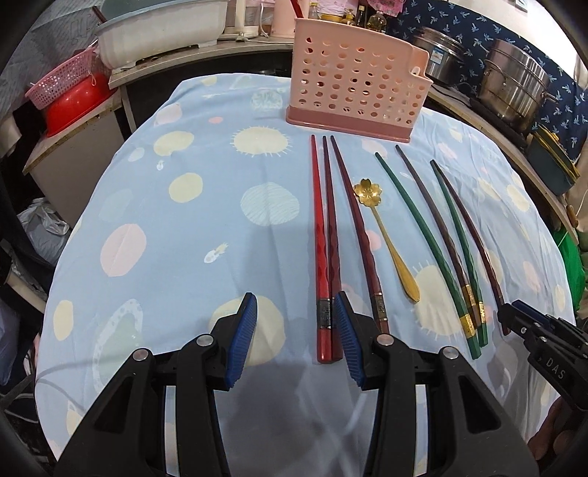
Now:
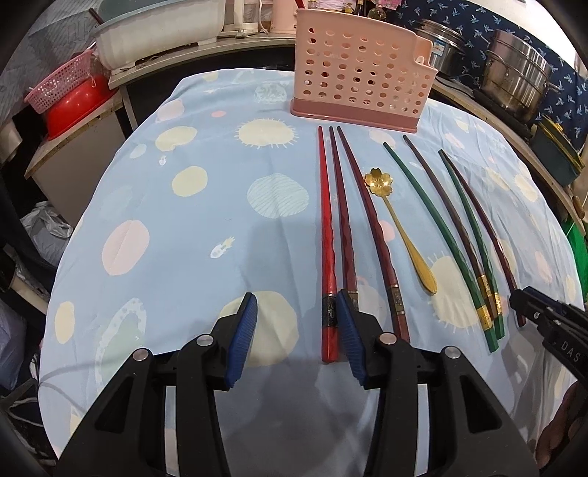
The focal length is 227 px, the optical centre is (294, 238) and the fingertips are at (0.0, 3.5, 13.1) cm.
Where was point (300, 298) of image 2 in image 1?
[287, 303]
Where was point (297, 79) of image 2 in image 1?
[293, 87]
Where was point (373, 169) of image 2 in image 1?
[363, 179]
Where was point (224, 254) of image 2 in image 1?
[217, 260]
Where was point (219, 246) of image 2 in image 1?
[213, 251]
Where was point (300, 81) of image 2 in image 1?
[296, 90]
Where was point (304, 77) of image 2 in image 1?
[300, 86]
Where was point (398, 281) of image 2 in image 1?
[381, 290]
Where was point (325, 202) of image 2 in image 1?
[317, 210]
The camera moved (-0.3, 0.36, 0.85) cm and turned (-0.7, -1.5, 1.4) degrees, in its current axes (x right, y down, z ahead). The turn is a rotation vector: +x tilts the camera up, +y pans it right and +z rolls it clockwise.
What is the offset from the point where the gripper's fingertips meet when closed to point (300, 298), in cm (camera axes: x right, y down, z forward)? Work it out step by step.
Match in image 1: (287, 303)
Lens distortion: small
With the camera's turn undone = (287, 303) rotated by (0.7, 1.5, -1.4) degrees = (295, 300)
Shift in x = 295 − 300 = -5 px, too small to triangulate
Depth by eye ≈ 13.1 cm
Right of the camera = (x − centre x) × depth / focal length = (300 − 294) × 13.1 / 227 = 0.3 cm
Down from the camera = (y − centre y) × depth / focal length = (298 − 238) × 13.1 / 227 = 3.5 cm
Offset = (right, down, depth) − fingertips = (0.3, 3.5, 13.1) − (0.0, 3.5, 13.1) = (0.3, 0.0, 0.0) cm
If I closed now, would that point be between the fingertips? yes
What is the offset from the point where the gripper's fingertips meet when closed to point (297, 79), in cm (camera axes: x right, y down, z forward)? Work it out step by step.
Match in image 1: (293, 87)
Lens distortion: too large to triangulate
Depth by eye ≈ 22.5 cm
Right of the camera ≈ 0.4 cm
Down from the camera ≈ -19.3 cm
Offset = (right, down, depth) − fingertips = (0.4, -19.3, 22.5) − (0.0, 3.5, 13.1) = (0.4, -22.8, 9.4) cm
If I closed now, would that point be between the fingertips? no
